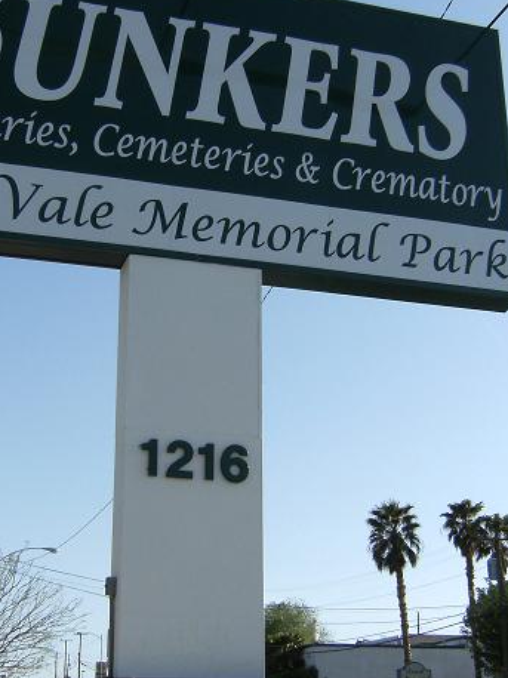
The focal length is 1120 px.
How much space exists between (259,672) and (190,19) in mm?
5553

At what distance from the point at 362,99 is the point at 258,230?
5.83 ft

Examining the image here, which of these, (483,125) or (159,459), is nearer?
(159,459)

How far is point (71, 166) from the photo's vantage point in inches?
362

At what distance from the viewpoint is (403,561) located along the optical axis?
63.3 m

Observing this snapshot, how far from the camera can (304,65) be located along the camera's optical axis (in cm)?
1018

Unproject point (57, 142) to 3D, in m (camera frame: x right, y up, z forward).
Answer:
(-1.62, 1.61, 9.21)

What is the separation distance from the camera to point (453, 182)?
1041 centimetres

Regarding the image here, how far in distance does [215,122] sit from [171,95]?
44cm

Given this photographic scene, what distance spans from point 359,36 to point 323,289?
2432 mm

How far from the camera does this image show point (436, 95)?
10.6m

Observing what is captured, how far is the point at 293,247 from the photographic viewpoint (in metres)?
9.60

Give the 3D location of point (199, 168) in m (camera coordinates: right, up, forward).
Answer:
(-0.47, 1.45, 9.53)

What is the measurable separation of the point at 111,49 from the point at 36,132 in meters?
1.06

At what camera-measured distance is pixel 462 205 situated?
10.4 m

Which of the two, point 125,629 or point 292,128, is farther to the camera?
point 292,128

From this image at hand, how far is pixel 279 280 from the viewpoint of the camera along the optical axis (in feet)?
31.8

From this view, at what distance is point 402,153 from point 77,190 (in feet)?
10.1

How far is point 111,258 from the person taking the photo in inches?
361

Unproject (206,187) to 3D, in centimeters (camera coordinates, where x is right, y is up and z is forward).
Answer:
(-40, 128, 948)

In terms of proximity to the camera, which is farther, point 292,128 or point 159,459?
point 292,128
